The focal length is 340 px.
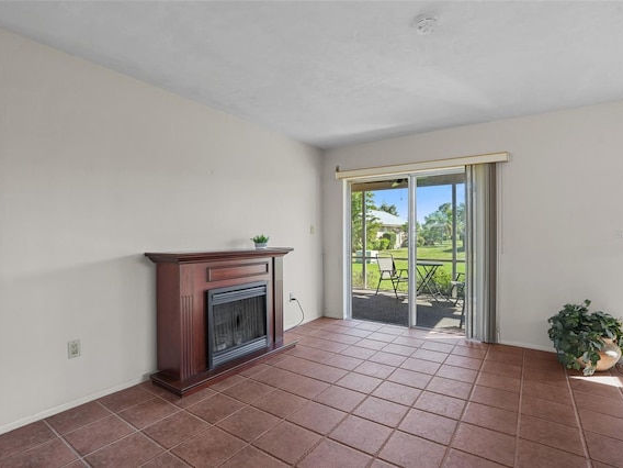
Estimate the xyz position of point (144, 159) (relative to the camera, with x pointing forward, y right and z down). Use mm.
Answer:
(2751, -1370, -606)

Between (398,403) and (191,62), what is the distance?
9.38 feet

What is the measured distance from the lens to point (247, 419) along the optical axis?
2220 millimetres

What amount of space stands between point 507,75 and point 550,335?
2382 millimetres

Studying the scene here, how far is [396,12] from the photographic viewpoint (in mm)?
1900

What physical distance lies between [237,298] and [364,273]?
2.43 m

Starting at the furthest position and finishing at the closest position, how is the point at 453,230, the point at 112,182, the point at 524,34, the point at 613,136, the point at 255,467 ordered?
the point at 453,230
the point at 613,136
the point at 112,182
the point at 524,34
the point at 255,467

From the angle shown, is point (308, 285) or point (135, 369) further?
point (308, 285)

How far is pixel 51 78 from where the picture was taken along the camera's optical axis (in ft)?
7.32

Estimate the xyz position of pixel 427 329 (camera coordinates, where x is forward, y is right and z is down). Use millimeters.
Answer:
(4330, 1450, 1193)

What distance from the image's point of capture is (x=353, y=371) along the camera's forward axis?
9.85ft

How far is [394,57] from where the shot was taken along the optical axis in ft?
7.87

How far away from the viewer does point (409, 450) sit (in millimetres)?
1914

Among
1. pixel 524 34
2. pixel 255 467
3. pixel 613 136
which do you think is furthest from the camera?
pixel 613 136

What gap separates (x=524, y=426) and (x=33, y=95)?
3758 mm

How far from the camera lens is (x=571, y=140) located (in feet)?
11.2

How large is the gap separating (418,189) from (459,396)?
2.56 meters

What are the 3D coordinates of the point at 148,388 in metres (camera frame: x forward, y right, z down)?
(2.64, -1.28, 1.21)

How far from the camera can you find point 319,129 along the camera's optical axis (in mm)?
4027

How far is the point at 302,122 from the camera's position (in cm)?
379

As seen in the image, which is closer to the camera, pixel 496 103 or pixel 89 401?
pixel 89 401

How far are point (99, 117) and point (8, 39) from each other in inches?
24.4

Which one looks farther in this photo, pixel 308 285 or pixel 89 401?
pixel 308 285
